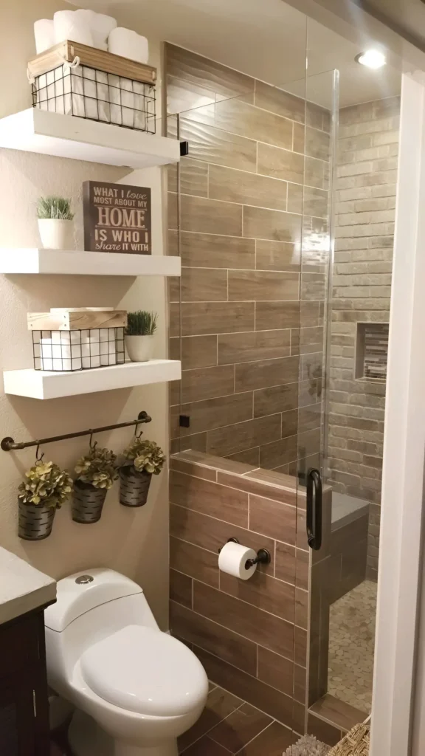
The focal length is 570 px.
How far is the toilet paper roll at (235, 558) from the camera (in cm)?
210.9
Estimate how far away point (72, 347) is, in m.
1.858
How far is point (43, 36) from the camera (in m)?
1.742
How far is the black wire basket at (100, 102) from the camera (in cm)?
178.5
